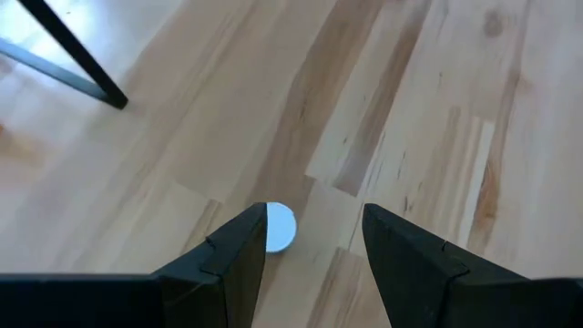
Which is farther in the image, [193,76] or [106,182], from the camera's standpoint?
[193,76]

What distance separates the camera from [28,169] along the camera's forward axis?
0.720ft

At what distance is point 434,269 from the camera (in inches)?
2.51

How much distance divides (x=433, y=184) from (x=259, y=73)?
0.171 meters

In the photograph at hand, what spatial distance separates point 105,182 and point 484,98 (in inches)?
12.62

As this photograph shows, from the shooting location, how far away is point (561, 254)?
216 mm

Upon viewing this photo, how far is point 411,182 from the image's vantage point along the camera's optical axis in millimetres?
230

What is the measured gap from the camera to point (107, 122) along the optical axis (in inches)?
9.26

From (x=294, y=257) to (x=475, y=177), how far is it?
156 millimetres

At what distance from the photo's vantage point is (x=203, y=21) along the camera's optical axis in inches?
10.79

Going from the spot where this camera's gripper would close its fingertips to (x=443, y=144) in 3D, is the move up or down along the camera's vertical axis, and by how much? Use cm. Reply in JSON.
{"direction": "up", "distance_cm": 3.7}

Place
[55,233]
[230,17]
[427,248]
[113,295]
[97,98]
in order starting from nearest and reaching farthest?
[113,295], [427,248], [55,233], [97,98], [230,17]

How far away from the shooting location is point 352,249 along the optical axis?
0.693 feet

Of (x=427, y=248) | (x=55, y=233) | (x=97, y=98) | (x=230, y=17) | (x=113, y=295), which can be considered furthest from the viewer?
(x=230, y=17)

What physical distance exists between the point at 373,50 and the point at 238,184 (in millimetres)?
174

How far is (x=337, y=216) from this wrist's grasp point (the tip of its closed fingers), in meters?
0.113

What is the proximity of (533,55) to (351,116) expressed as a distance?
0.194 meters

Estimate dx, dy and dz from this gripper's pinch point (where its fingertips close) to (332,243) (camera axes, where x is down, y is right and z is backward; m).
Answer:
(0.036, 0.018, -0.102)

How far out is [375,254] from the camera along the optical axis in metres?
0.094

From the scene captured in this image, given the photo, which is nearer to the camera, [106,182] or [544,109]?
[106,182]

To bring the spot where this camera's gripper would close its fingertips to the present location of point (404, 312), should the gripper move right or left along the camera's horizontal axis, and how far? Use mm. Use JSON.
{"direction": "right", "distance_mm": 19}

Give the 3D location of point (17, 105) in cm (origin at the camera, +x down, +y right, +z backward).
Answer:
(-5.0, -22.3, -23.7)

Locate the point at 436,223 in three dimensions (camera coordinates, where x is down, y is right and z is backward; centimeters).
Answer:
(4.3, 10.7, -22.0)

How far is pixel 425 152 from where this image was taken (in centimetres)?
23.9

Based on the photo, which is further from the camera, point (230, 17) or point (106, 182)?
point (230, 17)

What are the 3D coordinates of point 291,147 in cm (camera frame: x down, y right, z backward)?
(-1.5, -0.1, -23.6)

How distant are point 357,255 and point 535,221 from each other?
142mm
